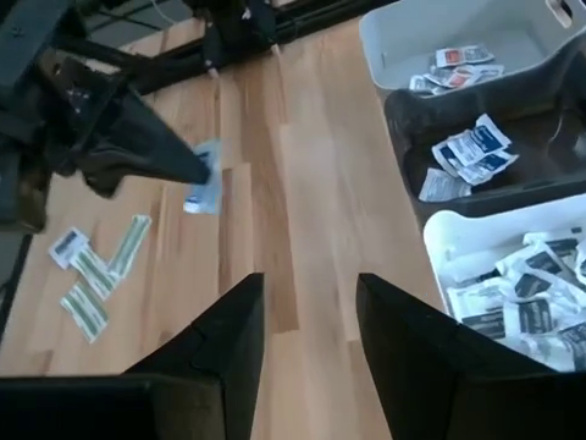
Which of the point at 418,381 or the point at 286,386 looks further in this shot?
the point at 286,386

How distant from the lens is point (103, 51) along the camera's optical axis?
0.608 metres

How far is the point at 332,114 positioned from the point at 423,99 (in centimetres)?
14.1

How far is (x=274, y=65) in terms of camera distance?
0.603 m

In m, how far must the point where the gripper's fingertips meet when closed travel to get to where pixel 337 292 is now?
0.288

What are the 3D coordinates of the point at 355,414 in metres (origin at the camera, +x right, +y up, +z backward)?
(0.052, -0.163, -0.331)

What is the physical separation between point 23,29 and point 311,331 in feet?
1.034

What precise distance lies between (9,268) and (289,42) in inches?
21.42

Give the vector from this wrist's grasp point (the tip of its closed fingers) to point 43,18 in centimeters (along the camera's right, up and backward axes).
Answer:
(-11.9, 10.9, -6.2)

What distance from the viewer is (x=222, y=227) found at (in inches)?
18.75

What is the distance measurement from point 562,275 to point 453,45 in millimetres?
319

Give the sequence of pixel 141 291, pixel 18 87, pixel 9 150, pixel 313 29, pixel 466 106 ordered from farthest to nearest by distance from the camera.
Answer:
pixel 313 29, pixel 141 291, pixel 466 106, pixel 9 150, pixel 18 87

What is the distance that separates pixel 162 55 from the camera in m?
0.687

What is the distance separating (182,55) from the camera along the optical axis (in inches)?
26.50

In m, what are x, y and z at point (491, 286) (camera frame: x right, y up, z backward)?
(0.157, -0.053, -0.318)

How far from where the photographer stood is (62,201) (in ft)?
1.975

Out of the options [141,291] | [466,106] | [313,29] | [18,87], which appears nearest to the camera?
[18,87]

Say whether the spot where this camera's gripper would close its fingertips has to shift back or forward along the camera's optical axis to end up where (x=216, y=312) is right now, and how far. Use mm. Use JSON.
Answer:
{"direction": "back", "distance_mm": 30}

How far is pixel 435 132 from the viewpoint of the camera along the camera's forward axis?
42.9 cm

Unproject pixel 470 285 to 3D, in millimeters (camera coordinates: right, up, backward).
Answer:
(144, -53, -324)

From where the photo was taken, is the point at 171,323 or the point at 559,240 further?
the point at 171,323

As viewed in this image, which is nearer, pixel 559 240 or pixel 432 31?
pixel 559 240

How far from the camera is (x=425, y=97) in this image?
1.301ft

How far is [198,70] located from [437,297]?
1.693 feet

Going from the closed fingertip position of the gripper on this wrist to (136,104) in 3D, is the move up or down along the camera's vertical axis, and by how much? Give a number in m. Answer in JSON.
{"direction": "up", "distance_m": 0.091}

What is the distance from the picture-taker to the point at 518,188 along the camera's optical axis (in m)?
0.310

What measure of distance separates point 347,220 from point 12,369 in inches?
17.47
